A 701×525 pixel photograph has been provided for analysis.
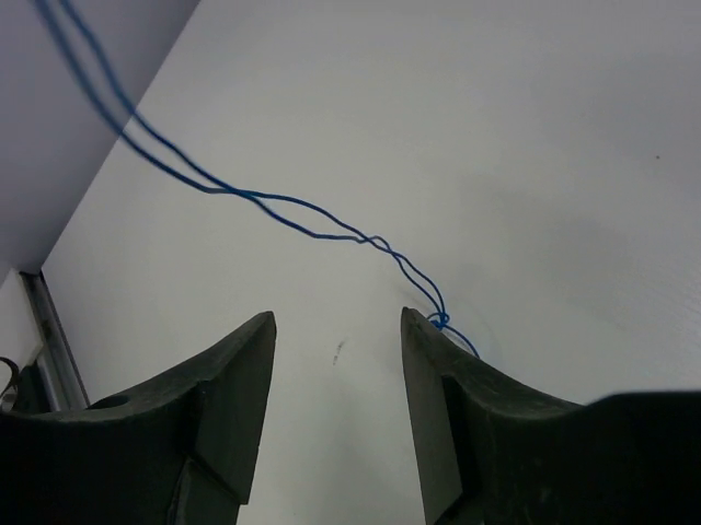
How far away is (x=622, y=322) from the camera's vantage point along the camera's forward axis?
166 millimetres

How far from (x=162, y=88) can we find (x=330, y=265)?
35.9cm

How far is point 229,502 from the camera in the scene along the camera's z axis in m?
0.096

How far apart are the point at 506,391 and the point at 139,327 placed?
1.138 feet

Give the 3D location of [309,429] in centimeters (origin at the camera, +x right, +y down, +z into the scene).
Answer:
(-2.3, 8.8, 23.2)

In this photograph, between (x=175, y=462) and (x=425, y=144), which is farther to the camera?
(x=425, y=144)

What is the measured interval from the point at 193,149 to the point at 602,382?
37.0 centimetres

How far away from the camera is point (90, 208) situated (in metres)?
0.494

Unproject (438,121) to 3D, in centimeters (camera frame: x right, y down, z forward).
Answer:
(4.9, -8.2, 24.7)

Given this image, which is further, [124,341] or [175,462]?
[124,341]

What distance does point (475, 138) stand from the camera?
9.01 inches

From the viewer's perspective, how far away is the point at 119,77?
0.533m

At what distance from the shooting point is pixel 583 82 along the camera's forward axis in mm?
205

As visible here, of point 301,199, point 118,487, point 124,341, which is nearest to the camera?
point 118,487

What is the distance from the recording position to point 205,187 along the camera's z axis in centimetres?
36.6

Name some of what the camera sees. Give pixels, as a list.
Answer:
- cable (319, 219)

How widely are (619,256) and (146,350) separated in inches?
12.86

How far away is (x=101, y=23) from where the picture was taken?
0.500 metres
